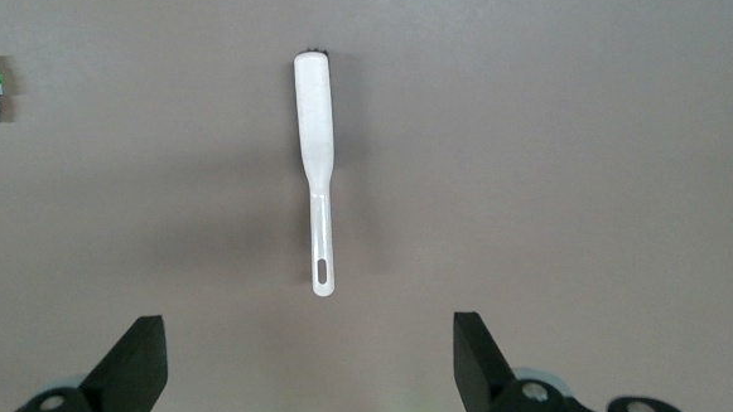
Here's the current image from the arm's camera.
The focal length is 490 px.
Q1. What is the projected distance from the fingertips to the handle near (321, 202) along the approach direction? No need to be exact.
A1. 41 cm.

